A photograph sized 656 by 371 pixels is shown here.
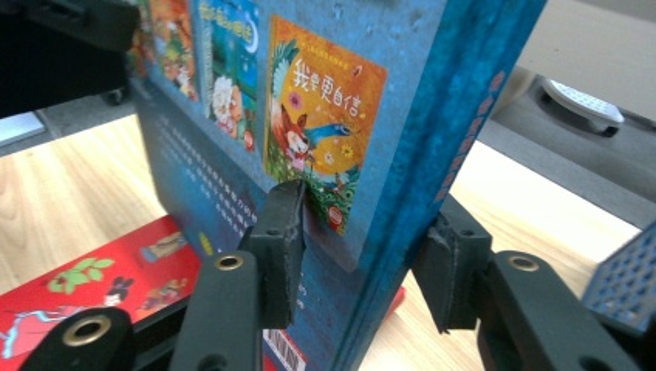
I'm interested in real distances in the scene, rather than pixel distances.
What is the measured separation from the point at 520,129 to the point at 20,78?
195.6cm

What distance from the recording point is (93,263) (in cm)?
24.4

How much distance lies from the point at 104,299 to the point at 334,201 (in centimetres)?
21.9

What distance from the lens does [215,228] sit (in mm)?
200

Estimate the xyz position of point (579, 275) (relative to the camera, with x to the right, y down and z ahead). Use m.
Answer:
(0.237, 0.085, 0.313)

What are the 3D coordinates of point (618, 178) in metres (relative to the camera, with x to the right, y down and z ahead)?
(1.185, -0.028, 1.356)

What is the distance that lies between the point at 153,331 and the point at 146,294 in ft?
0.651

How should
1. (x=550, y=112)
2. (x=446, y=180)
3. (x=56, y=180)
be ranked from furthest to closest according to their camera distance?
(x=550, y=112) > (x=56, y=180) > (x=446, y=180)

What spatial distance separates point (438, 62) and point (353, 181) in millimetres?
33

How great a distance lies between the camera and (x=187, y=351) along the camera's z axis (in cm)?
4.6

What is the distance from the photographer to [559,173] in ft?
4.416

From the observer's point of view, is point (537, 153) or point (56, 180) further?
point (537, 153)

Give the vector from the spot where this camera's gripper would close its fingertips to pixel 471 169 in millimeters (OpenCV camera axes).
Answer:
(166, -26, 295)

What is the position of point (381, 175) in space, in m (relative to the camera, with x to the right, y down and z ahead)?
(0.011, -0.002, 0.070)

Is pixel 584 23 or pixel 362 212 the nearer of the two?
pixel 362 212

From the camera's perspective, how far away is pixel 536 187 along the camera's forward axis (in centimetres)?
39.4

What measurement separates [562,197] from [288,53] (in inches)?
16.51

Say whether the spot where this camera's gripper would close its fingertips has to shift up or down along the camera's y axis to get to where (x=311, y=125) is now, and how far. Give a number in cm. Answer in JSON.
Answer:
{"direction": "up", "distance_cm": 2.1}

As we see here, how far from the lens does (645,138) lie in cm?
157.2

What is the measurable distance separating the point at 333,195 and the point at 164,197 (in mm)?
236

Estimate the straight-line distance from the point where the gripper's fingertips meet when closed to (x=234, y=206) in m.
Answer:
0.076

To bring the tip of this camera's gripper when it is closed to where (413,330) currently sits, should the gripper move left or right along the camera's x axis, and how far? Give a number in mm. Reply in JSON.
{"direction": "right", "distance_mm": 59}

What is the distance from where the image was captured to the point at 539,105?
171.8 centimetres

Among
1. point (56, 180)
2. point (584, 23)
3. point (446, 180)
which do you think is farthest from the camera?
point (584, 23)

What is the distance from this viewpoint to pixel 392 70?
0.061m

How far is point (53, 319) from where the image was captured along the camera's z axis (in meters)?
0.213

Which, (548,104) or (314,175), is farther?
(548,104)
